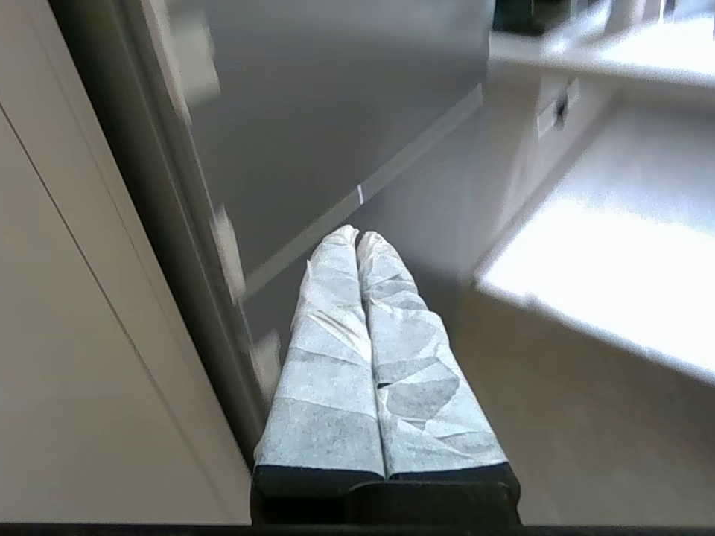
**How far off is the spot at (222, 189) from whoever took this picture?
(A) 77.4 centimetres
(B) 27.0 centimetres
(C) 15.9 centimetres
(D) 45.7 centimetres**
(D) 45.7 centimetres

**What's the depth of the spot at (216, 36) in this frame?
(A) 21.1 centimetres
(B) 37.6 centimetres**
(B) 37.6 centimetres

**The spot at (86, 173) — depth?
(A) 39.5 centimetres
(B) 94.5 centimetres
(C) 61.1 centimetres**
(A) 39.5 centimetres

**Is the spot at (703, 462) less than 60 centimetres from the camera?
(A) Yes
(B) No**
(B) No

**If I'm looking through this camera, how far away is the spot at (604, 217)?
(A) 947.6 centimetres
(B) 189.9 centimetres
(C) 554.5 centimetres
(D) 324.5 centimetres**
(B) 189.9 centimetres

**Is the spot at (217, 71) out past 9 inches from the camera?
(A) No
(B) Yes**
(B) Yes

